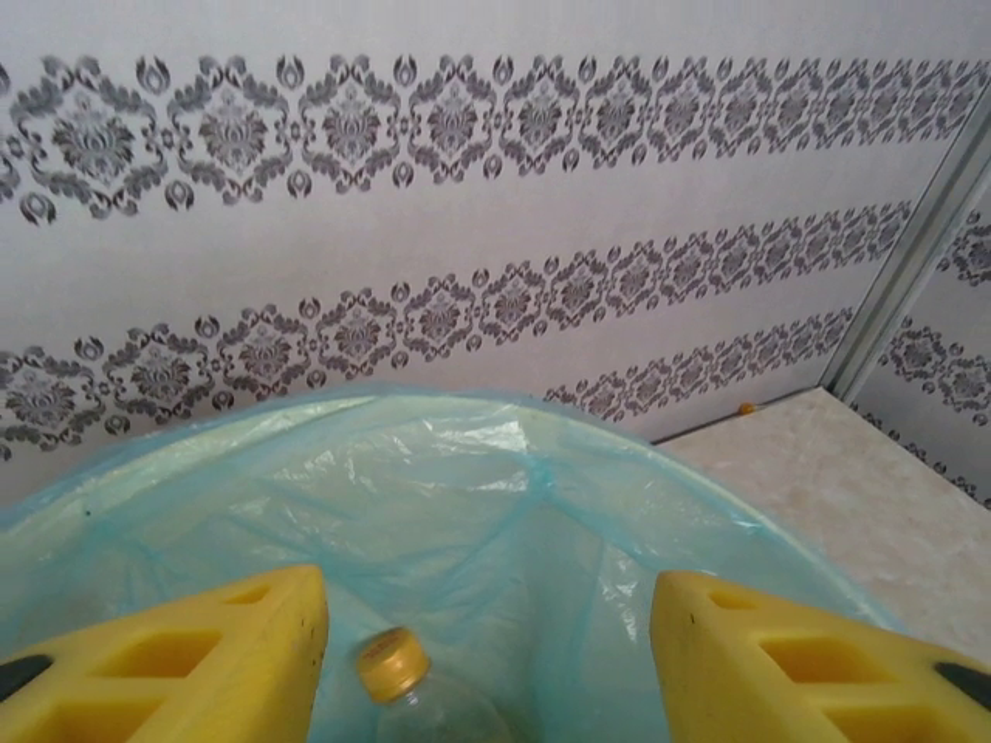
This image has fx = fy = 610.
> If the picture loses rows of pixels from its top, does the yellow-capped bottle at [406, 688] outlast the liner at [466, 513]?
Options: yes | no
yes
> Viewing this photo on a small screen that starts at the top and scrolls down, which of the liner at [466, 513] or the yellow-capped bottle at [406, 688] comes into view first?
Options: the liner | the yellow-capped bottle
the liner
